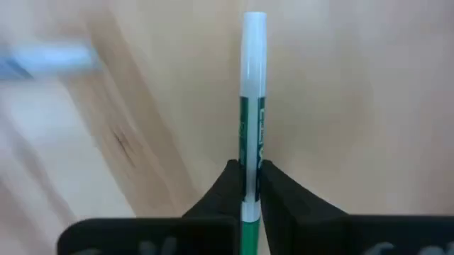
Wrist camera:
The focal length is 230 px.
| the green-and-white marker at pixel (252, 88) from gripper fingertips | 4cm |
